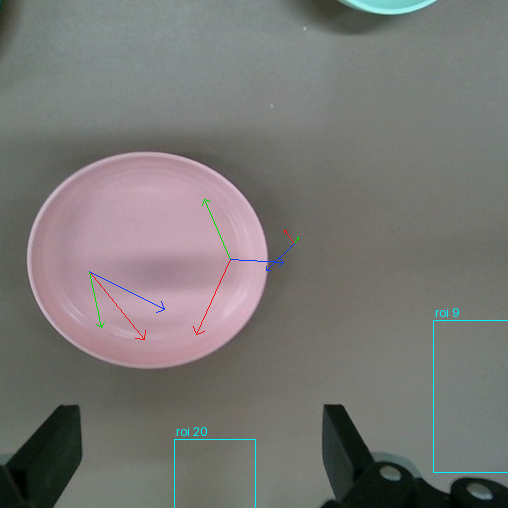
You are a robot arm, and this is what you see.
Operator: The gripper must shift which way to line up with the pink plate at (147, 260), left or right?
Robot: left
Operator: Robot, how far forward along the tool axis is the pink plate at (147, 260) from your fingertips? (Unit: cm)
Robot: 20.6 centimetres
